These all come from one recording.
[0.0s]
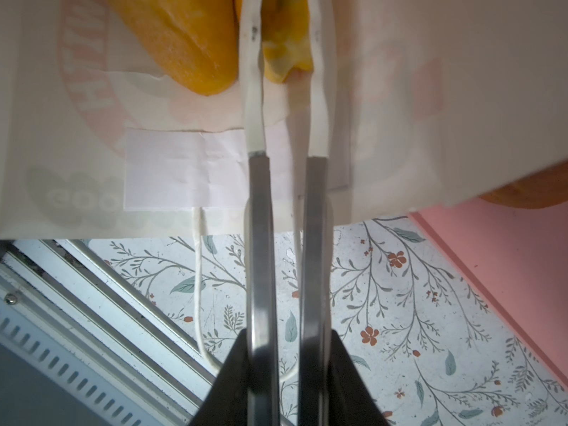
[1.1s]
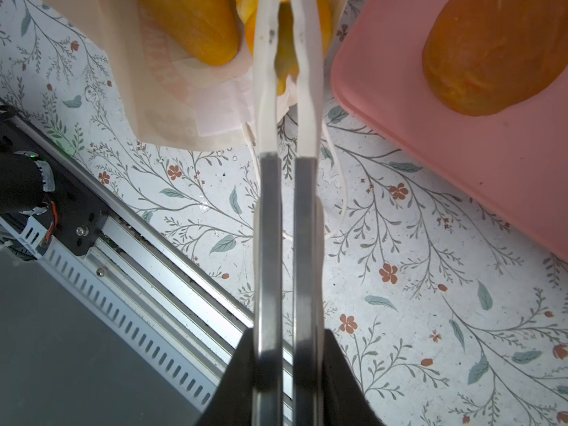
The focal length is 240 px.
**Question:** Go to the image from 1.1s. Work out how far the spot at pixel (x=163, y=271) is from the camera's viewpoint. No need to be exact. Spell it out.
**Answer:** two hundred eighty-one millimetres

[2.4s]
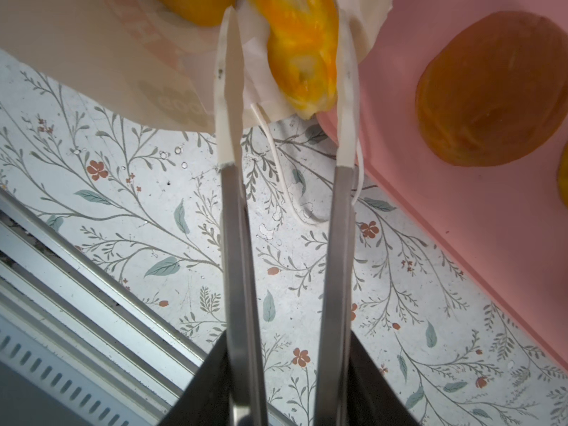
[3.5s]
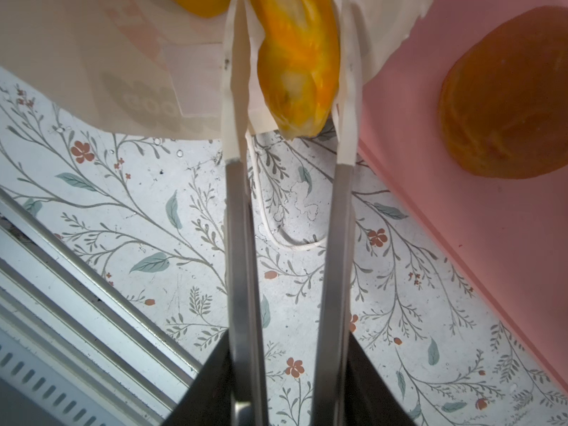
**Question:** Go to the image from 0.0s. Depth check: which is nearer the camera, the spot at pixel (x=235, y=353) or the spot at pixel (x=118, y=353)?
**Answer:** the spot at pixel (x=235, y=353)

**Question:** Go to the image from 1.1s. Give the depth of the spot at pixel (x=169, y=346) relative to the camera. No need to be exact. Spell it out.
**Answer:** two hundred eighty-eight millimetres

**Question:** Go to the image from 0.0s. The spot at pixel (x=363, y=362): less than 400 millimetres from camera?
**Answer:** yes

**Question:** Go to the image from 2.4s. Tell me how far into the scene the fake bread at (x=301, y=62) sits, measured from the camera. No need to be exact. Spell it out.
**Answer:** one hundred thirty-four millimetres

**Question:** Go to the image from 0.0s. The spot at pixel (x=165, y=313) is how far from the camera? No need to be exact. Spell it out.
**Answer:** two hundred twenty-seven millimetres

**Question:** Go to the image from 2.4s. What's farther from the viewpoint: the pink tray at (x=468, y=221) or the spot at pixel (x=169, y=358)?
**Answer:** the spot at pixel (x=169, y=358)

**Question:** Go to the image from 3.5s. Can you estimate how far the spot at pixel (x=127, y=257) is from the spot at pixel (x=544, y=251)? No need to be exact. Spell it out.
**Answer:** three hundred forty millimetres

